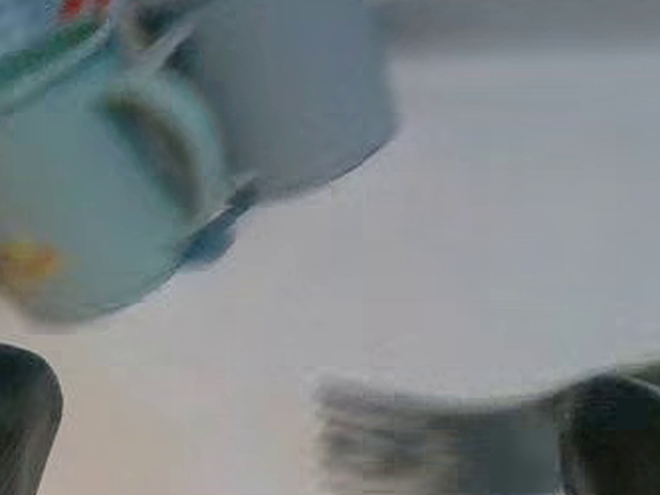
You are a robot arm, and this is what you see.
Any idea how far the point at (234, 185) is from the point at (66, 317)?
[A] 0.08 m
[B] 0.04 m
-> A
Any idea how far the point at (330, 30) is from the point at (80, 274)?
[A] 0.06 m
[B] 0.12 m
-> B
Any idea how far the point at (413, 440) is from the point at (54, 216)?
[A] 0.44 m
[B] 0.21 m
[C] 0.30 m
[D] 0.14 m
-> D
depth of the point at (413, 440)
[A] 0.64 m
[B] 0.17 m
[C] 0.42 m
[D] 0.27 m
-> B
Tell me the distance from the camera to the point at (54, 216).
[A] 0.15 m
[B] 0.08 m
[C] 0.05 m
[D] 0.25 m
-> D
